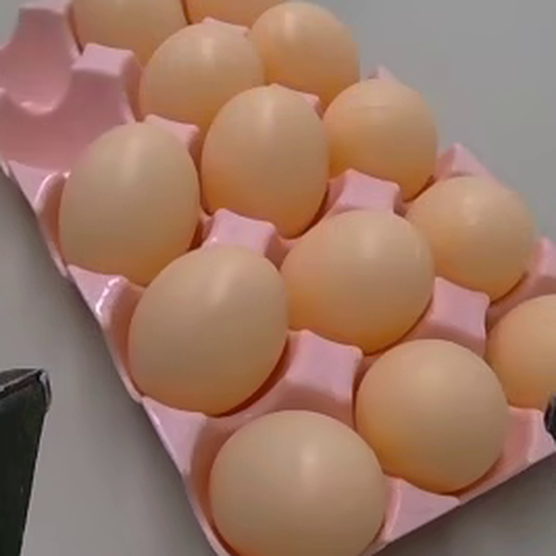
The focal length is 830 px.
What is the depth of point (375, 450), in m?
0.202
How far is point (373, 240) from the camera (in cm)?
21.8
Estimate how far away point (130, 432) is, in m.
0.233
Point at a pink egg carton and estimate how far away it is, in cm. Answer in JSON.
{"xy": [40, 92], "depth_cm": 29.6}
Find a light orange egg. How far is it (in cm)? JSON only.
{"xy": [263, 155], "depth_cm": 23.7}
